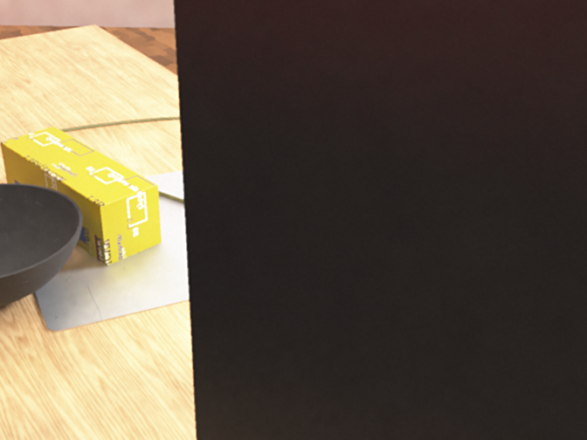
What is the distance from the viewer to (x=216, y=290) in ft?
1.146

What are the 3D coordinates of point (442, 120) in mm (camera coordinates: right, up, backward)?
(44, 29, -241)

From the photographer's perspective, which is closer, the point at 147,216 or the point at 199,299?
the point at 199,299

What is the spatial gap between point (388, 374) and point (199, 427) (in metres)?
0.140

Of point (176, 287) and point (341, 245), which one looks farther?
point (176, 287)

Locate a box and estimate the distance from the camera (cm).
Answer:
(94, 189), 78.3 cm

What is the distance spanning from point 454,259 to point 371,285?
3.8cm

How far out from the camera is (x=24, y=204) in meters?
0.808

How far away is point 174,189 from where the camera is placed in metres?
0.934

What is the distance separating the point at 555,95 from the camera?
21.6 centimetres

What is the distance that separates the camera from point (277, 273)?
31.8 centimetres

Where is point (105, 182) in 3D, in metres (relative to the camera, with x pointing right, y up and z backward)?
(-0.186, 0.037, -0.796)

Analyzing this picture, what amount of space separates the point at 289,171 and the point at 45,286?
52.4cm

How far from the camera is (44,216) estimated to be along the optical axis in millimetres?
801

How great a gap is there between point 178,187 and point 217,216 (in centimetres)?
61.7

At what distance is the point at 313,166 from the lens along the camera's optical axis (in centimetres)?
28.3

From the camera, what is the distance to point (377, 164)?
10.39 inches
